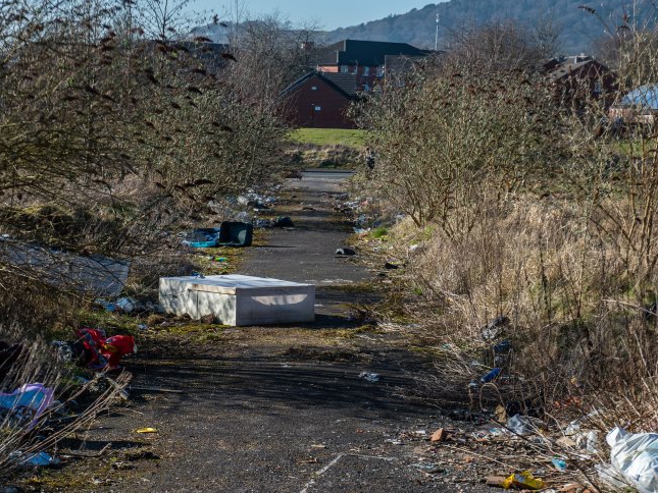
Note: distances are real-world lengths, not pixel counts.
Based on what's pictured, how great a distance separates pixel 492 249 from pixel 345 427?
4.55 metres

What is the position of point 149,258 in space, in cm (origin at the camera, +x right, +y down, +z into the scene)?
(-215, 14, 1233)

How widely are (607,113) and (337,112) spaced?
6728 centimetres

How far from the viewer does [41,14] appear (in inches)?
325

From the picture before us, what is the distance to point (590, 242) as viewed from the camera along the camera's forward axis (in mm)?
10588

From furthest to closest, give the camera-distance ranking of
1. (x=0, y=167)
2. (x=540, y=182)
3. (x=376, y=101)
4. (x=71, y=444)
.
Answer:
(x=376, y=101)
(x=540, y=182)
(x=0, y=167)
(x=71, y=444)

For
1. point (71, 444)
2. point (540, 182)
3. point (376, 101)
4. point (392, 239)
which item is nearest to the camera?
point (71, 444)

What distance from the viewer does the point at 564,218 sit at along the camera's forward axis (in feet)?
41.5

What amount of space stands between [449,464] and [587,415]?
2.84ft

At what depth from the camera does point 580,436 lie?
5902mm

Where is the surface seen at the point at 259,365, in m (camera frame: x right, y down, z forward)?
(-0.60, 1.03, 8.95)

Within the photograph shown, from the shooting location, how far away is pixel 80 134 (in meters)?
8.43

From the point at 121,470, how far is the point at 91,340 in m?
2.87

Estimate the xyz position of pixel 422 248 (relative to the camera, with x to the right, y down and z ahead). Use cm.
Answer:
(144, 2, 1604)

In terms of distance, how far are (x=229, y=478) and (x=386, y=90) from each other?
19.5 metres

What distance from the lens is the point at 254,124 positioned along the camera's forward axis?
24.4 meters

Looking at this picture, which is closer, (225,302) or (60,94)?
(60,94)

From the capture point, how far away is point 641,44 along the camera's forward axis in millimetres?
10451

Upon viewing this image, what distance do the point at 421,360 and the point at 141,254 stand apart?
2743 millimetres

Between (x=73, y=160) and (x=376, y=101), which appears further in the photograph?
(x=376, y=101)

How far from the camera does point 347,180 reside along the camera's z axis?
1462 inches

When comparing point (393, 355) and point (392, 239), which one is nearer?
point (393, 355)

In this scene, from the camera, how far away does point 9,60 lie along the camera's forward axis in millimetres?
8176
